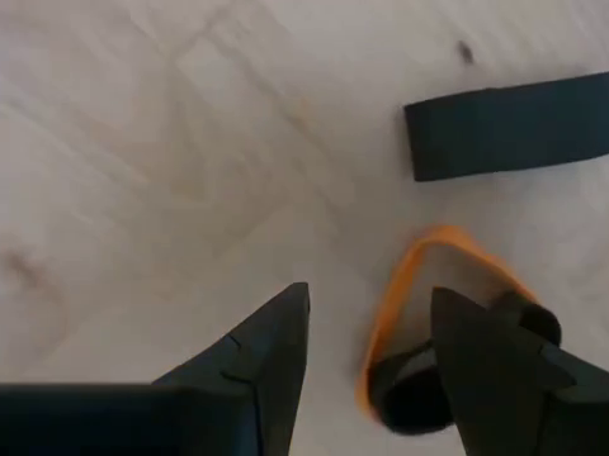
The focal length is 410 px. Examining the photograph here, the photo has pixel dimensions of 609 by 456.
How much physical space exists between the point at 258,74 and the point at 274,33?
1.1 cm

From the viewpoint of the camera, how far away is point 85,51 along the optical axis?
104mm

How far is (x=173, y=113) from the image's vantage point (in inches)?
4.24

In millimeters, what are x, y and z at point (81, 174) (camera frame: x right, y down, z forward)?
(-57, -14, 111)

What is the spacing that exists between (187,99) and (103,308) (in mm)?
63

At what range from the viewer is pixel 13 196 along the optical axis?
11.2 centimetres

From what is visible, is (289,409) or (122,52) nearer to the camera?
(289,409)

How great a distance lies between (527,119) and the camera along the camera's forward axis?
0.308 ft

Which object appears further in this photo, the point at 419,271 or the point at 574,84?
the point at 419,271

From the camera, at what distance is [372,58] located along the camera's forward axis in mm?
105

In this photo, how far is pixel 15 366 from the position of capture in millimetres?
124

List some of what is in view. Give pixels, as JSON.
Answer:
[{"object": "orange rubber band", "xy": [416, 298]}, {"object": "flat black band", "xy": [514, 123]}]

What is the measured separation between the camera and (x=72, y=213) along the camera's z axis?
114mm

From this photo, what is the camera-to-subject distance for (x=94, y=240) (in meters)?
0.115

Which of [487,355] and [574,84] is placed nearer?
[487,355]

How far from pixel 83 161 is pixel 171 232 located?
0.028m

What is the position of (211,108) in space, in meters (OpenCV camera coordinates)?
(-0.024, -0.031, 0.107)

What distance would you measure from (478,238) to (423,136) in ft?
0.125
